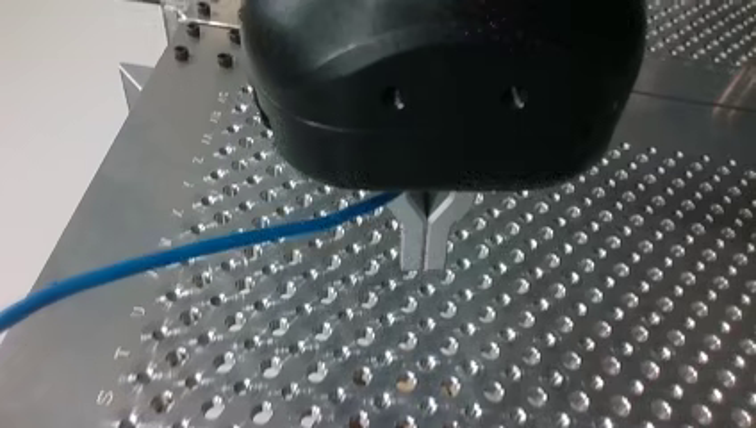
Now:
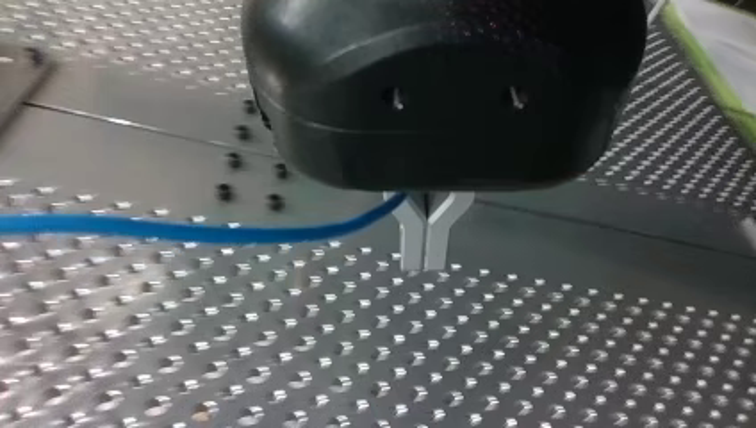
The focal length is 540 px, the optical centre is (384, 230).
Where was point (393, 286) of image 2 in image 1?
[686, 178]
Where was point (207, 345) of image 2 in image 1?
[562, 219]
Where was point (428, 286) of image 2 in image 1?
[715, 178]
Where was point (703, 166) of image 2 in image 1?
out of view
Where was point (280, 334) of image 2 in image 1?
[612, 213]
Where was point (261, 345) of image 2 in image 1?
[601, 220]
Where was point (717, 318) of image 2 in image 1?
out of view
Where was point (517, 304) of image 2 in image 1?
out of view
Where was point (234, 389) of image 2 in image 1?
[596, 250]
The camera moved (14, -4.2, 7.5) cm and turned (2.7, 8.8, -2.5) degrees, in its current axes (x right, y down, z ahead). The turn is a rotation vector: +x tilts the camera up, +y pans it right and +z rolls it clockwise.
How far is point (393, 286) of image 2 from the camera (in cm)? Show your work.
Same point in image 1: (686, 178)
Lens distortion: small
Without the rotation = (686, 178) rotated by (-2.7, -8.8, 2.5) degrees = (586, 217)
Shift in x = 586 - 393 = 193 px
Pixels from centre = 586 - 384 = 202 px
Depth = (focal length · move right - pixels from centre · move ahead) / shift = (540 · 14 - 202 · 7.5) / 193 = (7560 - 1515) / 193 = 6045 / 193 = 31.3 cm
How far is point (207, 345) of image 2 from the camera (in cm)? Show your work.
Same point in image 1: (562, 219)
Lens distortion: small
Without the rotation = (562, 219) rotated by (-2.7, -8.8, 2.5) degrees = (474, 250)
Shift in x = 474 - 207 = 267 px
Pixels from centre = 474 - 384 = 90 px
Depth = (focal length · move right - pixels from centre · move ahead) / shift = (540 · 14 - 90 · 7.5) / 267 = (7560 - 675) / 267 = 6885 / 267 = 25.8 cm
